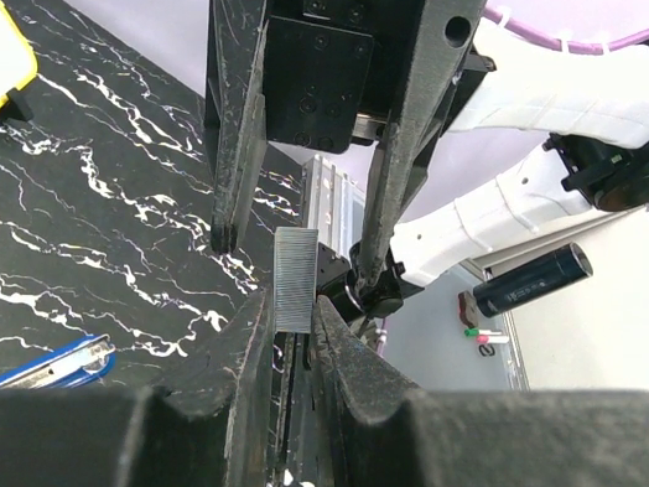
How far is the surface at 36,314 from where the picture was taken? About 39.3 centimetres
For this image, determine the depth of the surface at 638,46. About 37.5 centimetres
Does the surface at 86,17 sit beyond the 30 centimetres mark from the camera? Yes
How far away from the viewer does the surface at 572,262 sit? About 82.7 centimetres
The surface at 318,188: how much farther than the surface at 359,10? About 61.9 centimetres
